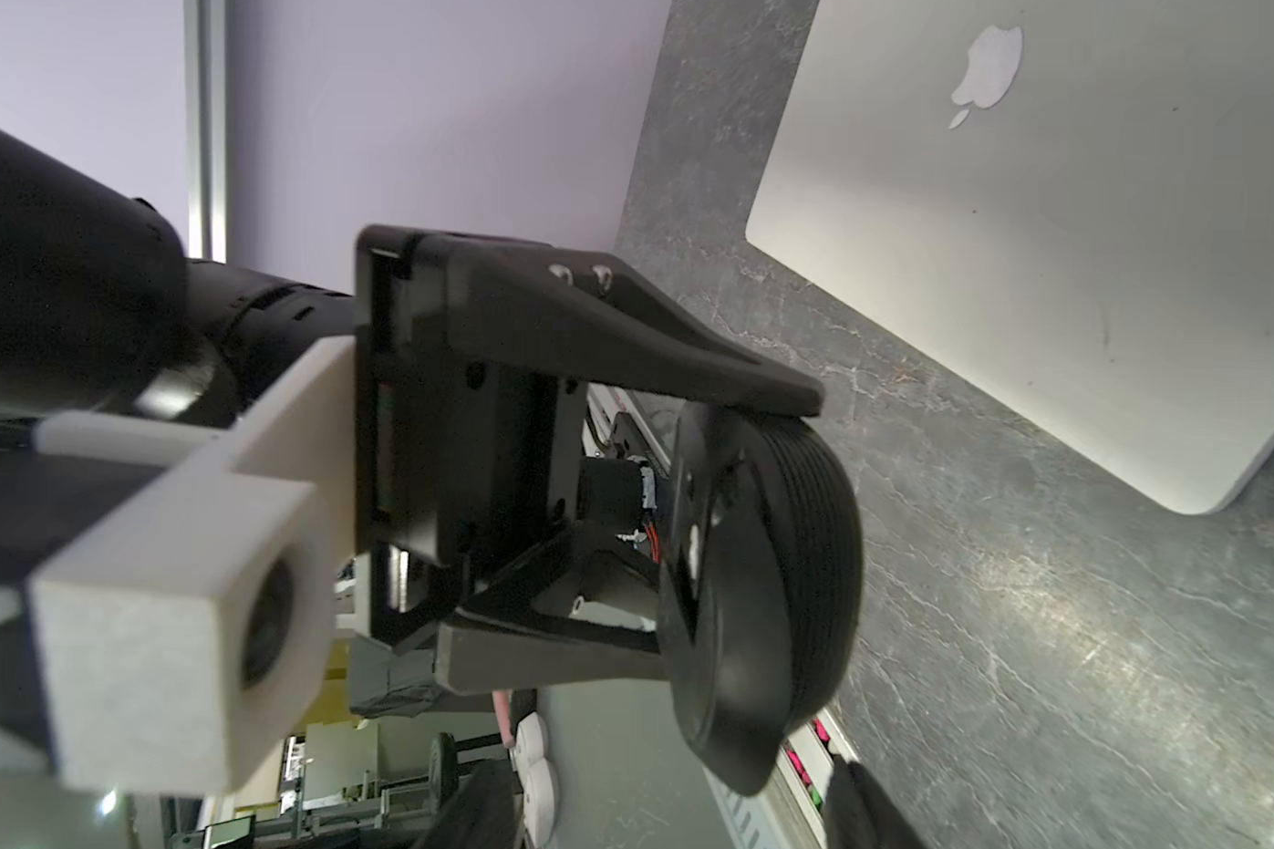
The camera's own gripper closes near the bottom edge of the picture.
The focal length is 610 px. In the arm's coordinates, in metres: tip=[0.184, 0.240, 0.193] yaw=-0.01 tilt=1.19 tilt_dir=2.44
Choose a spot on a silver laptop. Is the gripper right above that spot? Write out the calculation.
Silver laptop: pixel (1135, 147)
Going straight down, the gripper lands at: (1228, 696)
Gap right in the image ≈ -0.001 m
Gap up in the image ≈ 0.160 m
Image right, in the arm's axes = (cos(yaw), sin(yaw)) = (cos(-0.01), sin(-0.01)) = (1.000, -0.010)
Image up, in the arm's axes = (-sin(yaw), cos(yaw)) = (0.010, 1.000)
Move = gap right · image right + gap up · image up = -0.001 · (1.000, -0.010) + 0.160 · (0.010, 1.000) = (0.001, 0.160) m
Target = tip + move = (0.184, 0.240) + (0.001, 0.160) = (0.185, 0.400) m
Distance to move = √(0.001² + 0.160²) = 0.160 m
Lined up (within 0.02 m)? 0.160 ≥ 0.02, so no
